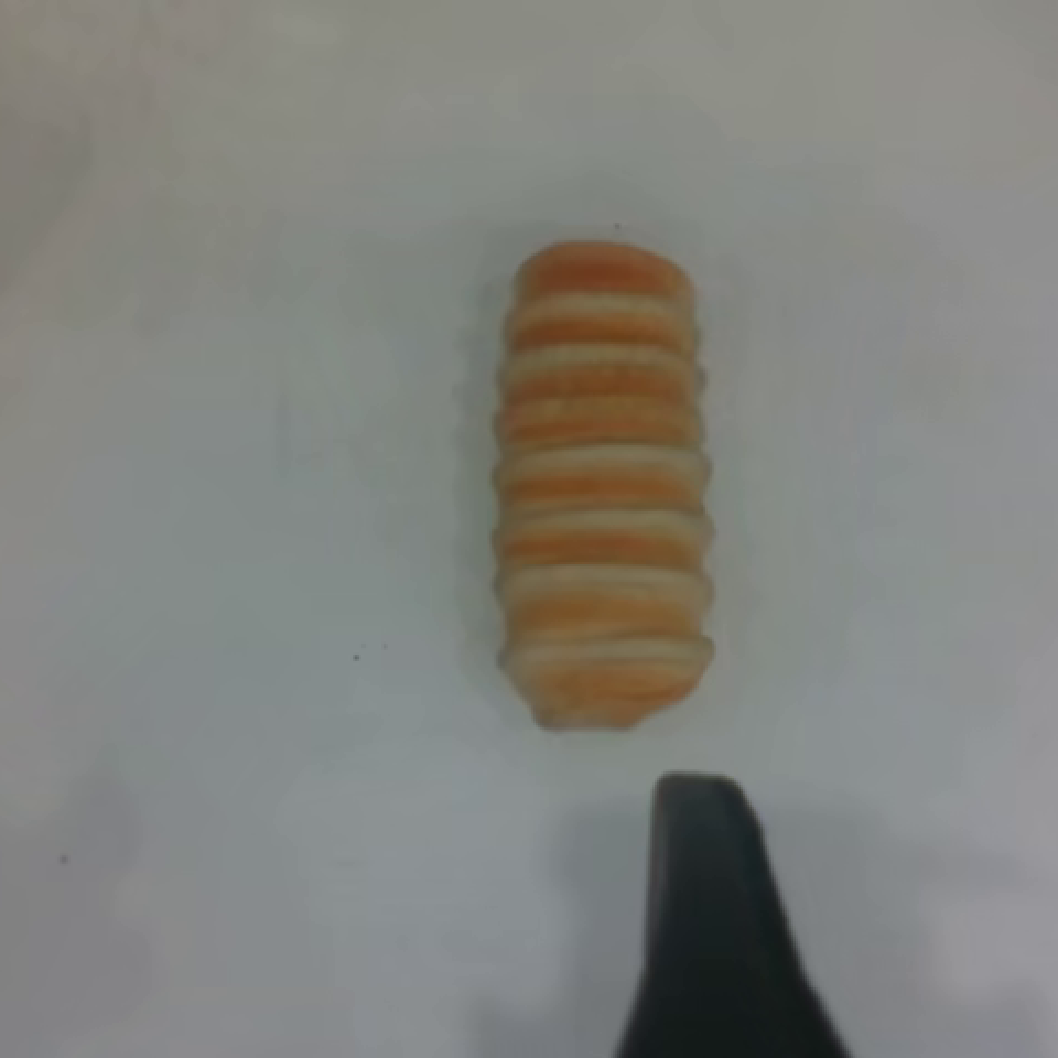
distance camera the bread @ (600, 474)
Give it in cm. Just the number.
37.6

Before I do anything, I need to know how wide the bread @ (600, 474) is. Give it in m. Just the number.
0.060

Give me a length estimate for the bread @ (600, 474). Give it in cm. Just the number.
14.1

